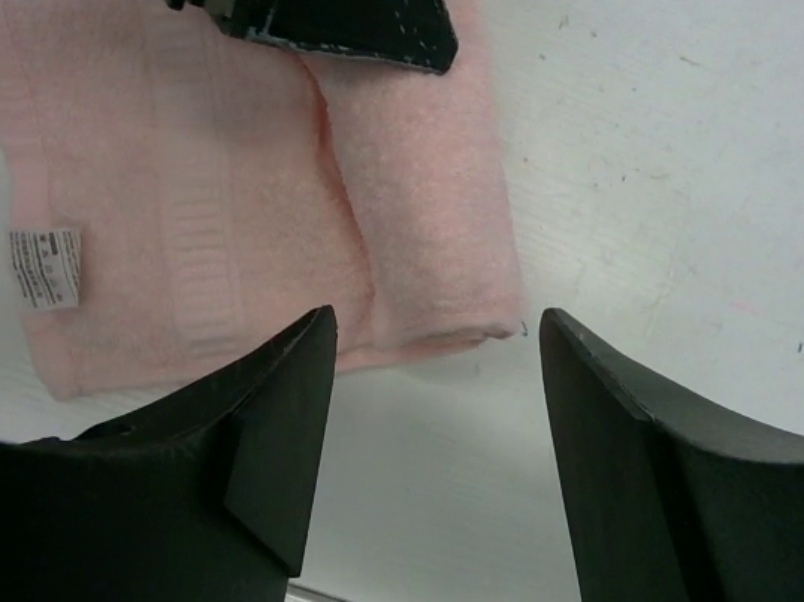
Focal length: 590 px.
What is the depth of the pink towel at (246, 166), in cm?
23.6
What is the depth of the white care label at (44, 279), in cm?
23.2
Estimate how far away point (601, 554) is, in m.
0.09
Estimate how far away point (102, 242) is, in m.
0.24
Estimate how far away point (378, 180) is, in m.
0.20
